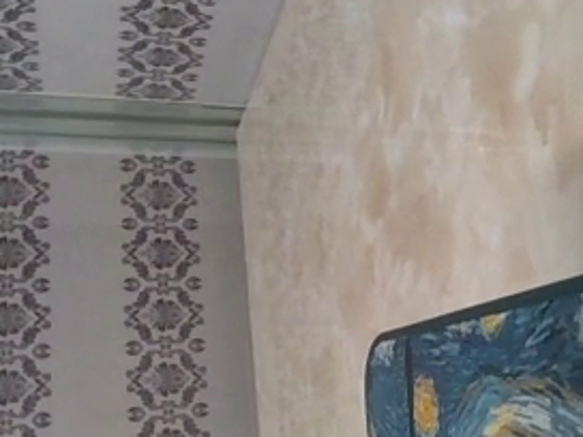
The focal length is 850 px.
[request] Between the spot at [305, 348] and the spot at [52, 303], how much farther out is the latter?
[reply] by 8.8 inches
[request] Depth to the spot at [172, 367], please.
[reply] Maybe 30.7 inches.
[request] Does the camera see the spot at [539, 352] from a shorter distance than the spot at [151, 118]? Answer yes or no.
[reply] yes
